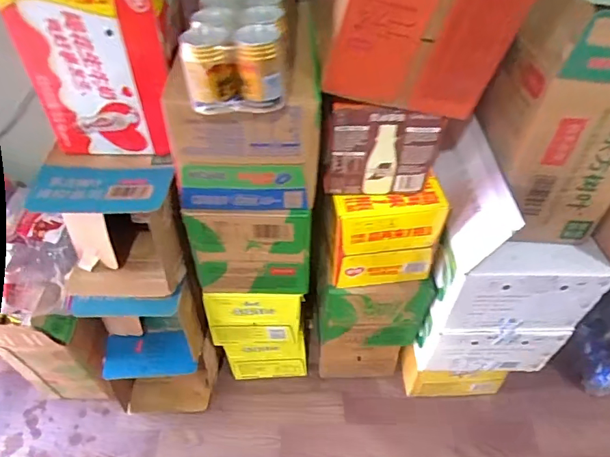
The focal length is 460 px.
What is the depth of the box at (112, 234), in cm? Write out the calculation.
Edge pixels: (28, 209), (177, 209)
Physical size ~ 27.9 cm
Size in pixels = 177 - 28 = 149 px
Depth = focal length * physical size / size in pixels = 460 * 27.9 / 149 = 86.1 cm
